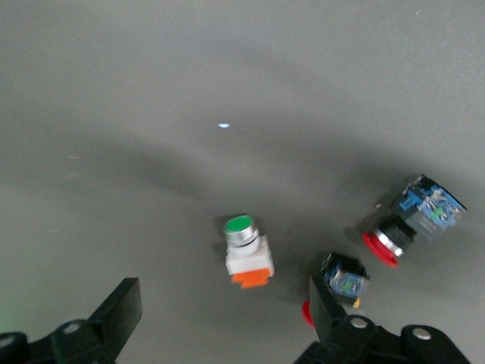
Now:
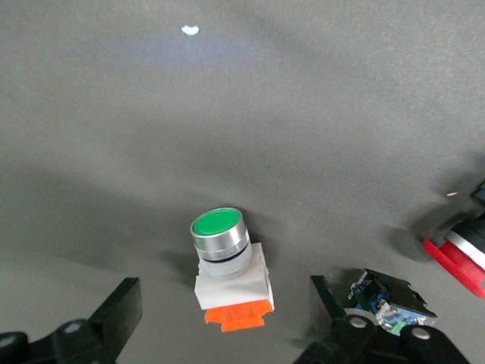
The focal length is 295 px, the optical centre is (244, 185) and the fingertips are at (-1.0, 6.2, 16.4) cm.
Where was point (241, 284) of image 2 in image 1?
[253, 259]
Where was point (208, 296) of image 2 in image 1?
[233, 267]
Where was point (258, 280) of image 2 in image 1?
[263, 257]
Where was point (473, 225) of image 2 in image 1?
[387, 225]
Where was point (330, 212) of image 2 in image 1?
[306, 218]
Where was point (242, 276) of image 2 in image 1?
[253, 254]
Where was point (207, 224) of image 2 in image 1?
[232, 226]
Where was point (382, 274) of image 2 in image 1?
[341, 255]
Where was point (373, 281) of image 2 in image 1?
[334, 258]
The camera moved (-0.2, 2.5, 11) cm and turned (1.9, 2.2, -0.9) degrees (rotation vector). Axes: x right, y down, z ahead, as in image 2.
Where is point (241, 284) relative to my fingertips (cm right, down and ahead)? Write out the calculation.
In image 1: (253, 259)
Lens distortion: small, but there's too little parallax to triangulate reliably
Depth: about 14.6 cm
Right of the camera = (x - centre x) * depth / focal length = (241 - 244) * 14.6 / 295 = -0.1 cm
Down from the camera = (y - centre y) * depth / focal length = (284 - 185) * 14.6 / 295 = 4.9 cm
From the fingertips = (right, down, depth) - fingertips = (-0.1, 4.9, 14.6) - (-1.0, 6.2, 16.4) = (0.9, -1.3, -1.8) cm
Between the fingers? maybe
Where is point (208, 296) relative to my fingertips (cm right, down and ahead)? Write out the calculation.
In image 1: (233, 267)
Lens distortion: small
Corrected for the turn = (233, 267) rotated by (-1.9, -2.2, 0.9) degrees = (220, 278)
Parallax in y = 278 - 296 = -18 px
Pixels from centre = 278 - 185 = 93 px
Depth = (focal length * move down - pixels from centre * move ahead) / parallax = (295 * 2.5 - 93 * 11) / (-18) = (737.5 - 1023) / (-18) = -285.5 / (-18) = 15.9 cm
Right of the camera = (x - centre x) * depth / focal length = (208 - 244) * 15.9 / 295 = -1.9 cm
Down from the camera = (y - centre y) * depth / focal length = (296 - 185) * 15.9 / 295 = 6.0 cm
From the fingertips = (right, down, depth) - fingertips = (-1.9, 6.0, 15.9) - (-1.0, 6.2, 16.4) = (-0.9, -0.2, -0.5) cm
Between the fingers? yes
